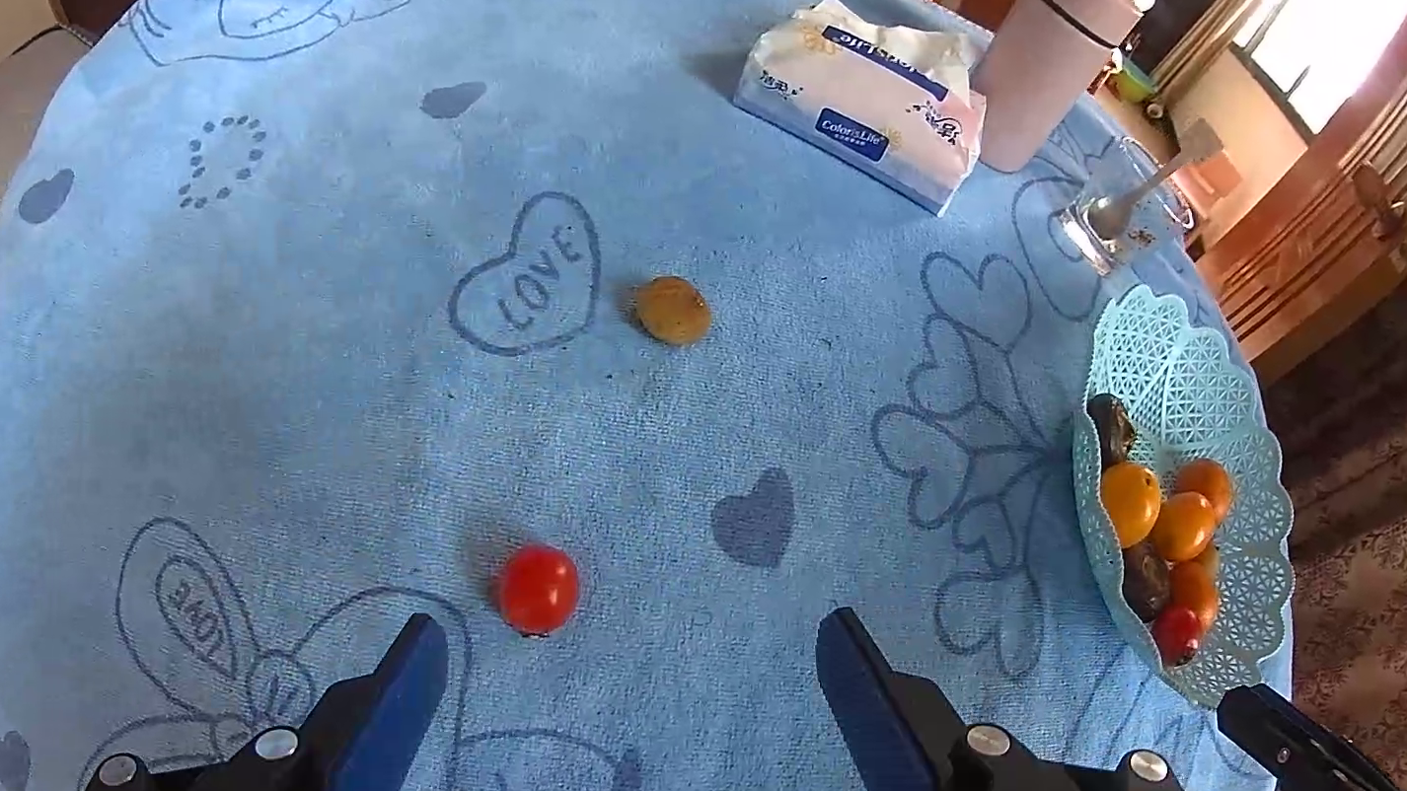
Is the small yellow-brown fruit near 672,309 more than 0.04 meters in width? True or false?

false

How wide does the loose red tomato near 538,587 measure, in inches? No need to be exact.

1 inch

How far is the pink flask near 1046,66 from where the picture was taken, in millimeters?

230 millimeters

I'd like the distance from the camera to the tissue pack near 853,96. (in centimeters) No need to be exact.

25 centimeters

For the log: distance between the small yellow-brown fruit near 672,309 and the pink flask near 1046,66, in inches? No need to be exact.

11 inches

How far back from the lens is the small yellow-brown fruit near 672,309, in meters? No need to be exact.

0.22 meters

